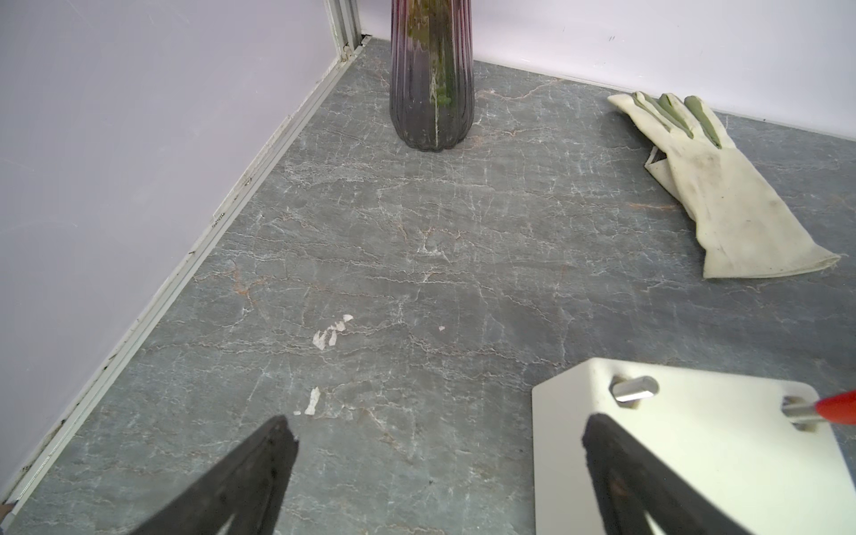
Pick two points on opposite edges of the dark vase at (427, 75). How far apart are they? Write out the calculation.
Physical span: about 8.8 cm
Opposite edges: (391, 75), (472, 75)
Apparent span = 472 - 391 = 81 px
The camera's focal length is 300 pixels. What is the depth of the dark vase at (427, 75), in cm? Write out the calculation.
Depth = focal length * physical span / apparent span = 300 * 8.8 / 81 = 32.6 cm
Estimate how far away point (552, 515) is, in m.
0.18
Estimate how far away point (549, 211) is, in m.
0.33
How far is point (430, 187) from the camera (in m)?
0.34
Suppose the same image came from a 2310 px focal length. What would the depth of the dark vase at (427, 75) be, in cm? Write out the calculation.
Depth = focal length * physical span / apparent span = 2310 * 8.8 / 81 = 251.0 cm
